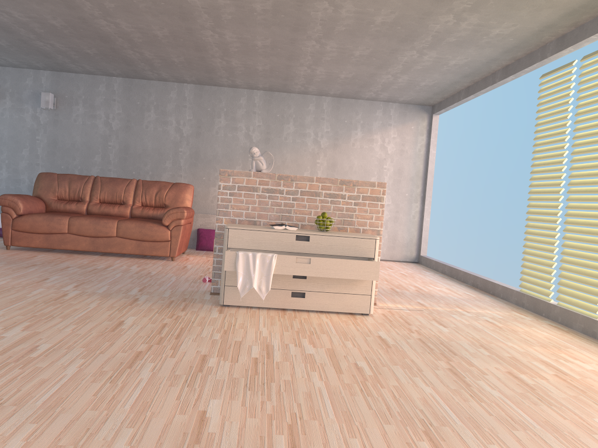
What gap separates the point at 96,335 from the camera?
2.92m

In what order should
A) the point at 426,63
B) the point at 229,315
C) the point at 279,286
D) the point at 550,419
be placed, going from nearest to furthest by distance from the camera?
the point at 550,419 → the point at 229,315 → the point at 279,286 → the point at 426,63

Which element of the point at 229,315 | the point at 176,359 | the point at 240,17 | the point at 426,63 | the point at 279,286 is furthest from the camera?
the point at 426,63

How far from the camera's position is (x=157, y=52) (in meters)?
6.17

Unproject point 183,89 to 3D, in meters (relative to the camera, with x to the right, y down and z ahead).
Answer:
(-1.74, -2.03, 7.81)

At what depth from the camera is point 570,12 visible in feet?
13.2

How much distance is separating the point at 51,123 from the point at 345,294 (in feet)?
19.3

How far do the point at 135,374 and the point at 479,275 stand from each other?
464 centimetres

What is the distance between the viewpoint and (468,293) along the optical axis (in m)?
5.53

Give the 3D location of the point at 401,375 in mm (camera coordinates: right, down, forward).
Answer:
(521, 771, 2634)

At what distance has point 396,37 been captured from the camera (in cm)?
493

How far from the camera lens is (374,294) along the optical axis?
13.1 ft

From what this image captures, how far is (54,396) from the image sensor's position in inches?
80.5

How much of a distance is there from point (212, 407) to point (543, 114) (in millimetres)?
4212

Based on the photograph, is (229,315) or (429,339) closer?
(429,339)

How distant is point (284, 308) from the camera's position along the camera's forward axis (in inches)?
155

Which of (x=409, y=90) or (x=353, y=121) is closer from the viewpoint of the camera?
(x=409, y=90)

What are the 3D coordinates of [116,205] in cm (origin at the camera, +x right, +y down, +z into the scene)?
(-239, -25, 678)

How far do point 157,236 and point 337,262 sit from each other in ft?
10.2

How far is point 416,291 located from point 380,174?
122 inches

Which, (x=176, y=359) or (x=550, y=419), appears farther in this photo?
(x=176, y=359)

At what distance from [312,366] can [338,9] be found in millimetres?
3051

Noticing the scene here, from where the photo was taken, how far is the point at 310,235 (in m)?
3.92
